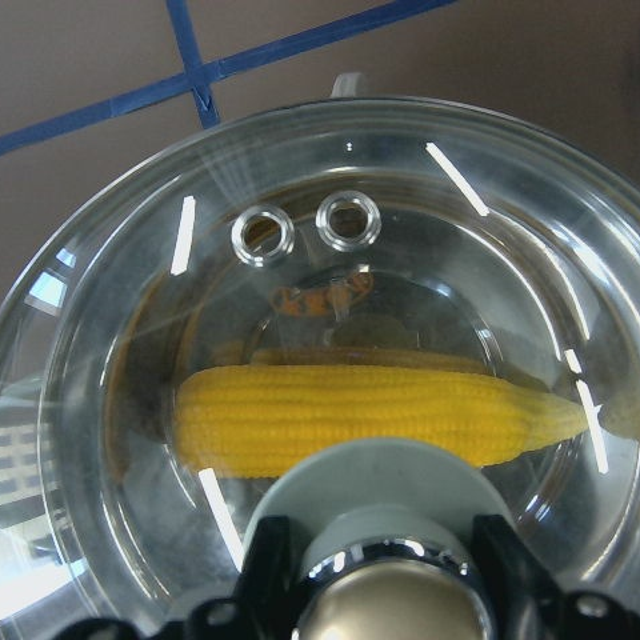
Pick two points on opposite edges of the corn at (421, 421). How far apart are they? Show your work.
Physical size ≈ 15.5 cm
Edge pixels: (176, 421), (584, 421)
Size in the image = 584 - 176 = 408 px
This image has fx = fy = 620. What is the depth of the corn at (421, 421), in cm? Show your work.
Depth = focal length * physical size / size in the image = 620 * 15.5 / 408 = 23.6 cm
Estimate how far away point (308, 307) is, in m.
0.244
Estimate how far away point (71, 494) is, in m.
0.210
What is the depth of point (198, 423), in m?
0.235
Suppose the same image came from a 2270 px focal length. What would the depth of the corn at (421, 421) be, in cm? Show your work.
Depth = focal length * physical size / size in the image = 2270 * 15.5 / 408 = 86.2 cm
